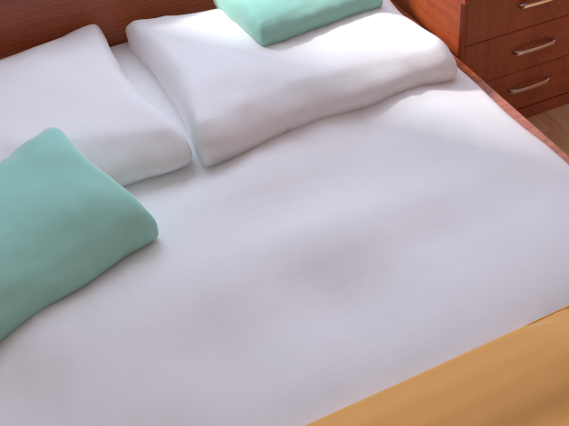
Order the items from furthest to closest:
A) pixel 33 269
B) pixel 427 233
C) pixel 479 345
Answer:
pixel 427 233, pixel 33 269, pixel 479 345

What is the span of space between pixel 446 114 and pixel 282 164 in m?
0.36

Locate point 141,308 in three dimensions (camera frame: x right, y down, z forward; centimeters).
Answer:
(-23, 16, 133)

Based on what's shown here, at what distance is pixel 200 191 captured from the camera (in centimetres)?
155

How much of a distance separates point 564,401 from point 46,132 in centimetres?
103

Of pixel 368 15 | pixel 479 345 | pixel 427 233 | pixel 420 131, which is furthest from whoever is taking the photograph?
pixel 368 15

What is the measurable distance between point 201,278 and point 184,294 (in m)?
0.04

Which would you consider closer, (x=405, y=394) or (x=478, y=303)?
(x=405, y=394)

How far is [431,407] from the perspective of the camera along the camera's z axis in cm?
112

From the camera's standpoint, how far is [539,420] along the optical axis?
3.60 ft

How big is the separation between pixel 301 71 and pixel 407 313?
0.63 metres

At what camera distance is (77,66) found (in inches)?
69.9

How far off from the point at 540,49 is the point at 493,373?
109cm

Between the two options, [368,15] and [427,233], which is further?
[368,15]

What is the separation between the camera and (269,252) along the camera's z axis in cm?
140

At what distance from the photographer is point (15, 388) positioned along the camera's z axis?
49.5 inches

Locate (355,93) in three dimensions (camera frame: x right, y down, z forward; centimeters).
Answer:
(15, -25, 167)

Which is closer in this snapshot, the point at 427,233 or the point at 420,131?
the point at 427,233

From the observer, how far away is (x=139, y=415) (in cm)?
120

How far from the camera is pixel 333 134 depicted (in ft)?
5.41

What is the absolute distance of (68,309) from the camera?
4.42ft

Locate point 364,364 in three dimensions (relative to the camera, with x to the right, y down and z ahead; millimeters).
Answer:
(123, 233, 1229)

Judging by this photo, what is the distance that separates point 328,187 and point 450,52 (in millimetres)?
596
